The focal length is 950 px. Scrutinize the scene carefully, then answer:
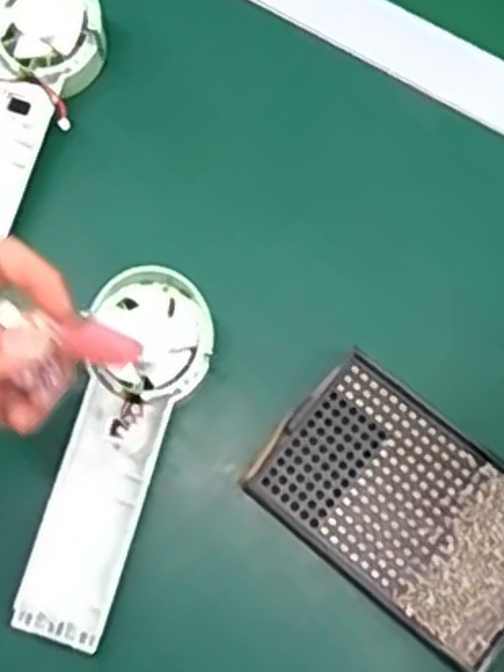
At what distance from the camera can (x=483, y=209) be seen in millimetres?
527

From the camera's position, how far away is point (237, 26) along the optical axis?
51.4 centimetres

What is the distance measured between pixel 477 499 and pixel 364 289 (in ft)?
0.426

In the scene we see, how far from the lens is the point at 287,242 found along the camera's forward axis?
0.532m

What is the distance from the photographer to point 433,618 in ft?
1.510

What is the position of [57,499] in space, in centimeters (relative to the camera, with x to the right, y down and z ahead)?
(-9.4, 7.8, 46.0)

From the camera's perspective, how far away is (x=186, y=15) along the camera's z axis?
1.693ft

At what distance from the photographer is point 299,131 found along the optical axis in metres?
0.523

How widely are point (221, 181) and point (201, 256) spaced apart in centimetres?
4.4

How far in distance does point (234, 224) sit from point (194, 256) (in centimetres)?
2.9

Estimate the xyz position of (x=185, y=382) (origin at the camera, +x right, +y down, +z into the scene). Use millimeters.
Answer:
(-33, 22, 468)

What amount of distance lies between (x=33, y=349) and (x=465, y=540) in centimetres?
23.5

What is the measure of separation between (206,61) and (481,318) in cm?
21.0

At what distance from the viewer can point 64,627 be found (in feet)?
1.462

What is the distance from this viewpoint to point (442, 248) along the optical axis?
53.3 cm

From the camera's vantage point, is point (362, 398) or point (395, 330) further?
point (395, 330)

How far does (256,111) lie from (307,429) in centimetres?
17.9

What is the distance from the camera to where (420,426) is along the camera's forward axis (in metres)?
0.483

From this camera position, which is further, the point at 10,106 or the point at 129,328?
the point at 10,106

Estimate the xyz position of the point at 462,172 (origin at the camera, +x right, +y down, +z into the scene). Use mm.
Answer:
(116, -91, 524)

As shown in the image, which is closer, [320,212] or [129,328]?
[129,328]
